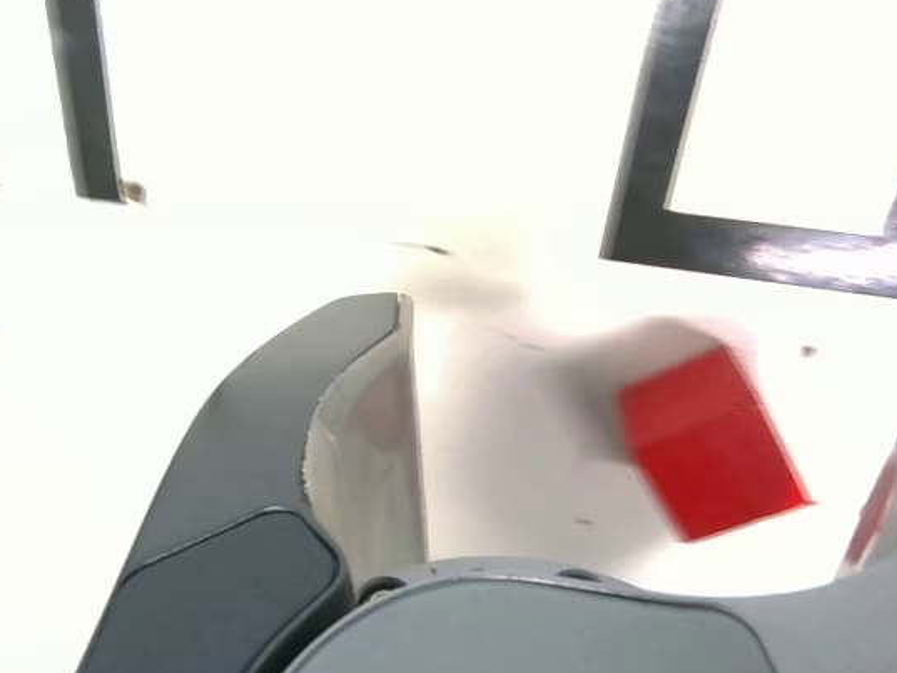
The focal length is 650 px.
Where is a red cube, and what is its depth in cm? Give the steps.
Position in the image: (702, 438)
Endpoints: (667, 369), (744, 523)
Size in the image = sqrt((744 - 667)**2 + (523 - 369)**2) = 172 px
Actual size ~ 5.4 cm
Depth = focal length * actual size / size in the image = 650 * 5.4 / 172 = 20.4 cm
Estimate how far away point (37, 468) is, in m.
0.30
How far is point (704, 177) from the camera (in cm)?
19.6
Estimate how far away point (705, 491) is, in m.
0.19
